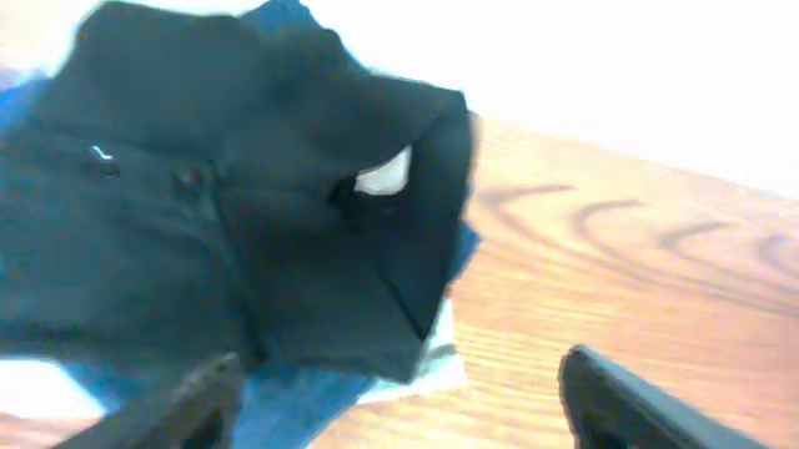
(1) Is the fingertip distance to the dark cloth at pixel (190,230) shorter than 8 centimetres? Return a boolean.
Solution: false
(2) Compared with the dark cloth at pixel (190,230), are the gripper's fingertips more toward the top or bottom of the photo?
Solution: bottom
